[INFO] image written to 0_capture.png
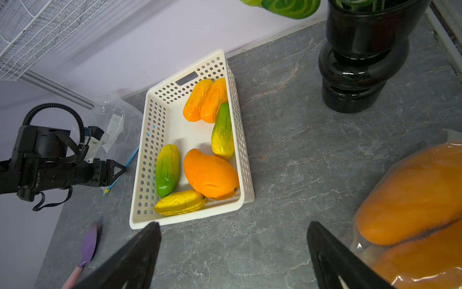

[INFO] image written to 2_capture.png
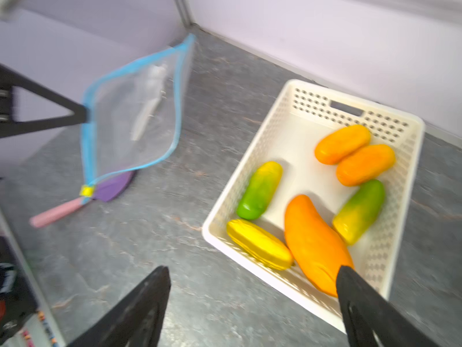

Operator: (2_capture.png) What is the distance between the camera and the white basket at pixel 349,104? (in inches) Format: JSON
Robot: {"estimate_in": 13.9}
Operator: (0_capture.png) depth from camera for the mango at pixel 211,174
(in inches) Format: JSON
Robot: {"estimate_in": 11.8}
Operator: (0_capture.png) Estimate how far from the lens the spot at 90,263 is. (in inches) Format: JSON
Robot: {"estimate_in": 17.8}
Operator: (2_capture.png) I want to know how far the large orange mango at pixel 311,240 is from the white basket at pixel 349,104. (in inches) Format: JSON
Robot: {"estimate_in": 10.0}
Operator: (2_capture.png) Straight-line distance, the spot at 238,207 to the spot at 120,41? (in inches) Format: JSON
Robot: {"estimate_in": 24.5}
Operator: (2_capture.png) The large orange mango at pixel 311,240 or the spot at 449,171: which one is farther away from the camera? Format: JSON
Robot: {"estimate": "spot at 449,171"}
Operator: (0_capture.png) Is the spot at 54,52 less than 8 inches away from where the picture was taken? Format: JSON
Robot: {"estimate": false}
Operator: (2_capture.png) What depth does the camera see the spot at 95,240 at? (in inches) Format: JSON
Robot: {"estimate_in": 17.0}
